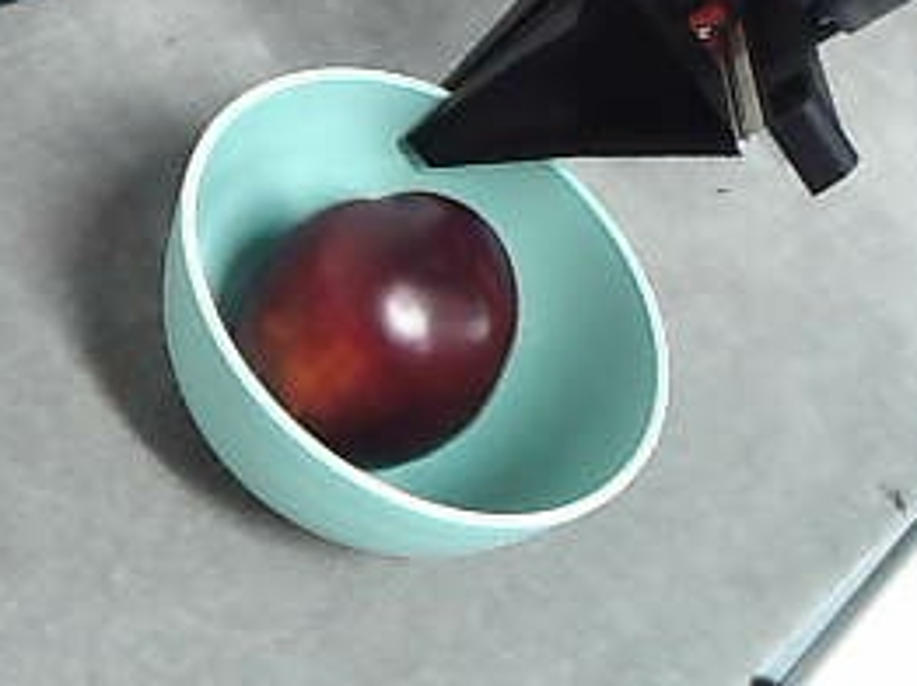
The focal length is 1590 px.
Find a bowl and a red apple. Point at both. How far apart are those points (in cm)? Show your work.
Bowl: pixel (565, 435), depth ≈ 36.7 cm
Red apple: pixel (379, 313), depth ≈ 34.3 cm
Gap in the image plane ≈ 5.2 cm
Depth gap = 36.7 - 34.3 = 2.4 cm
Total distance = √(gap in the image plane² + depth gap²) = √(5.2² + 2.4²) = 5.7 cm
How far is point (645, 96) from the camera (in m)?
0.362
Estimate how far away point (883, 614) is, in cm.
43.6
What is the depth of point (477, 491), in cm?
36.9
